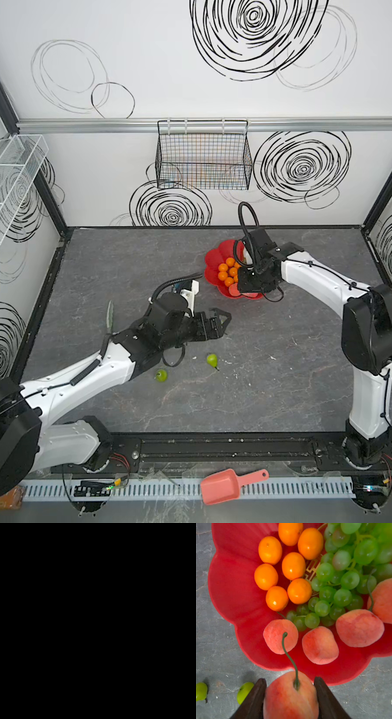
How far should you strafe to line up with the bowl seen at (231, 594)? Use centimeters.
7.7 cm to the left, approximately.

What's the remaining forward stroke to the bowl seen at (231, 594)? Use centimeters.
Approximately 8.7 cm.

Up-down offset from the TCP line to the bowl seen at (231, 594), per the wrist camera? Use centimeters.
Roughly 5.0 cm up.

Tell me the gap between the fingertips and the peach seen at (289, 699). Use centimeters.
My estimate: 2.3 cm.

